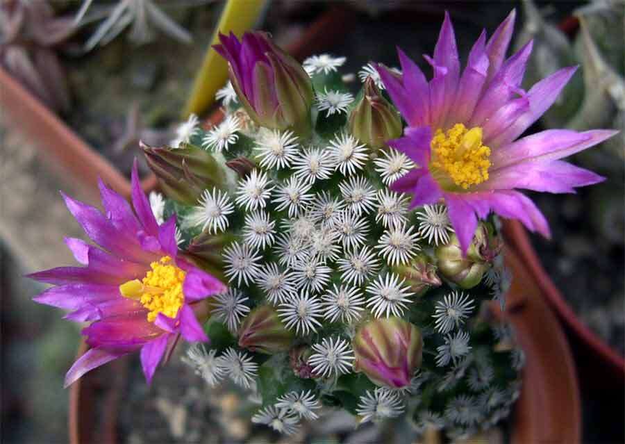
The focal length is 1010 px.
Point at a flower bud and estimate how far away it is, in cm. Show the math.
Pixel: (268, 81)
Opposite edges: (230, 34), (307, 130)
Apparent span = √((307 - 230)² + (130 - 34)²) = 123 px
Actual span ≈ 1.7 cm
Distance = focal length × actual span / apparent span = 1010 × 1.7 / 123 = 14.0 cm
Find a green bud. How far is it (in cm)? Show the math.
Pixel: (184, 171)
Opposite edges: (145, 158), (223, 185)
Apparent span = √((223 - 145)² + (185 - 158)²) = 83 px
Actual span ≈ 1.2 cm
Distance = focal length × actual span / apparent span = 1010 × 1.2 / 83 = 14.6 cm
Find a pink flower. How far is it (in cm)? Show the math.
Pixel: (484, 132)
Opposite edges: (401, 51), (548, 236)
Apparent span = √((548 - 401)² + (236 - 51)²) = 236 px
Actual span ≈ 3.2 cm
Distance = focal length × actual span / apparent span = 1010 × 3.2 / 236 = 13.7 cm
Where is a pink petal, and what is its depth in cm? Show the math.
Pixel: (547, 146)
Opposite edges: (490, 158), (617, 132)
Apparent span = √((617 - 490)² + (158 - 132)²) = 130 px
Actual span ≈ 1.7 cm
Distance = focal length × actual span / apparent span = 1010 × 1.7 / 130 = 13.2 cm
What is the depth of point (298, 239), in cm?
14.0
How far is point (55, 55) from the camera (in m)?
0.21
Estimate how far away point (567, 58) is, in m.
0.18
